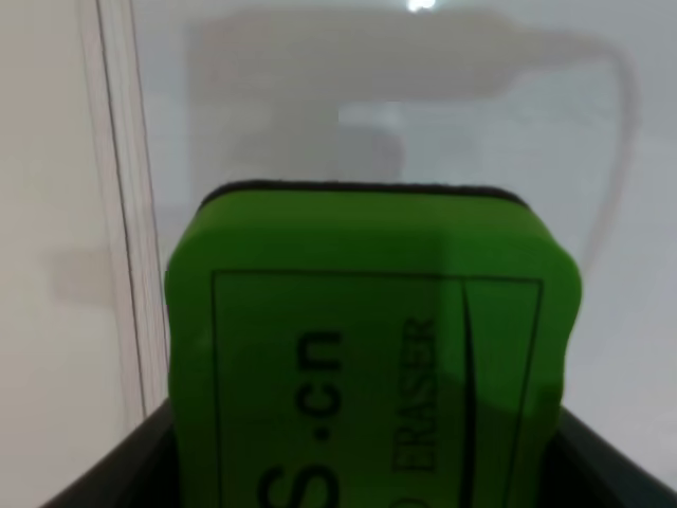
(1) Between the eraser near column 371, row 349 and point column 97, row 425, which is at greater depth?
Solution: point column 97, row 425
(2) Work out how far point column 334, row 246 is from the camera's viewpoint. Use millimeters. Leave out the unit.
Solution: 82
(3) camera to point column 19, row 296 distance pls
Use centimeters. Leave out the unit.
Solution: 24.9
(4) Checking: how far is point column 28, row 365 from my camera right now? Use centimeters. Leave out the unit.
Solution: 26.0
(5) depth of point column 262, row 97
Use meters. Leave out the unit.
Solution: 0.221
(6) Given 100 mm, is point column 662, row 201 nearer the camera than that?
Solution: no
